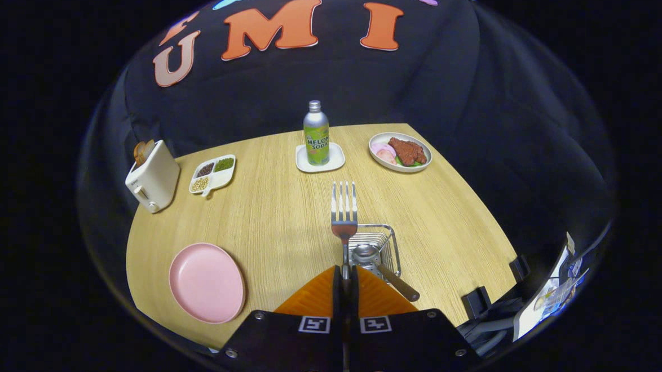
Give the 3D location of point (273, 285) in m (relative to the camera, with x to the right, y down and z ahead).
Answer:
(-0.110, 0.207, 0.283)

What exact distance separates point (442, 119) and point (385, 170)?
0.433 m

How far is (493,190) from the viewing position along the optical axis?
0.508 metres

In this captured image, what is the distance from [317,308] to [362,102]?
2.592 feet

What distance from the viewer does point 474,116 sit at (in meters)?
0.488

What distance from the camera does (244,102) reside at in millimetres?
620

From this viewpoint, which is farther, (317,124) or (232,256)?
(317,124)

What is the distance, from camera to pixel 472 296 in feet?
0.681

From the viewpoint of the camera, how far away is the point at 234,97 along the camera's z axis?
0.590 m

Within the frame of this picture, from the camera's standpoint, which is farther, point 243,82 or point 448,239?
point 243,82

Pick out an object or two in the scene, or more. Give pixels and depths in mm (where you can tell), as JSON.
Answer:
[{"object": "white coaster", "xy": [335, 158], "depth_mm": 550}, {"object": "wooden table", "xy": [273, 213], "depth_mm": 413}, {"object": "pink plate", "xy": [206, 282], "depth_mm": 265}, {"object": "white toaster", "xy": [153, 177]}, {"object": "metal fork", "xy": [344, 208]}, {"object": "wire cutlery holder", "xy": [386, 238]}]

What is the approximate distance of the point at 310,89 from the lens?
62.3 cm

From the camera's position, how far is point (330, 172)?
51.0 cm

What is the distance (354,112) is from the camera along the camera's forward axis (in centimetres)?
72.8

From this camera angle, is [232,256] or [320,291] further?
[232,256]

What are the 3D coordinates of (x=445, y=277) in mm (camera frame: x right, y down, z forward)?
(220, 204, 266)

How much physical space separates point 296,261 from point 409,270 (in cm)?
21.4

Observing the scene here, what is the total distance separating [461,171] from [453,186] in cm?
29.4
